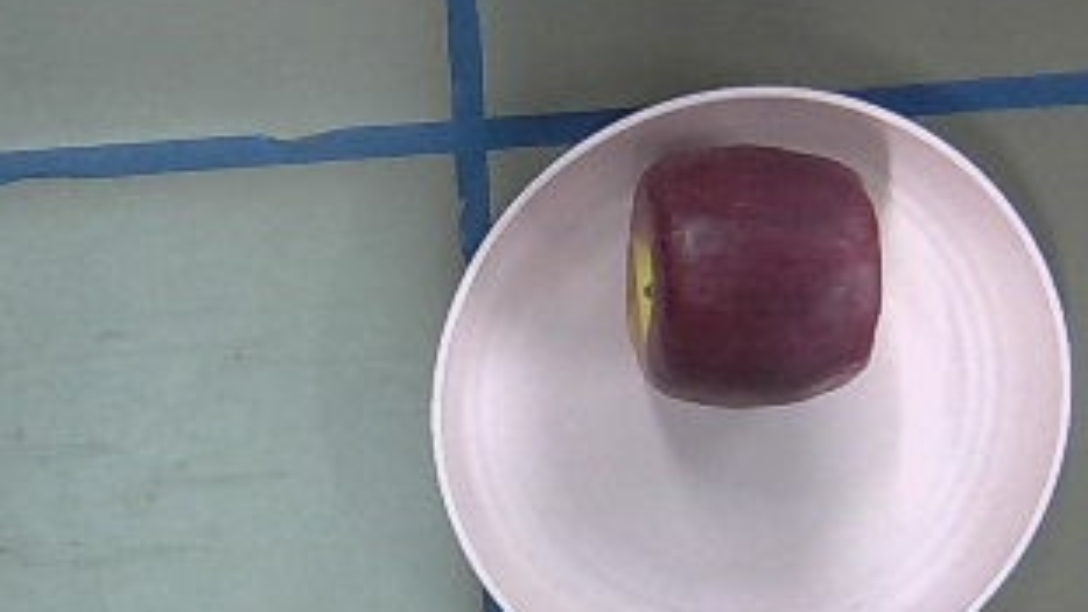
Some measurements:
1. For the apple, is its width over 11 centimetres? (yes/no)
No
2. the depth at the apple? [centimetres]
That's 44.0 centimetres.
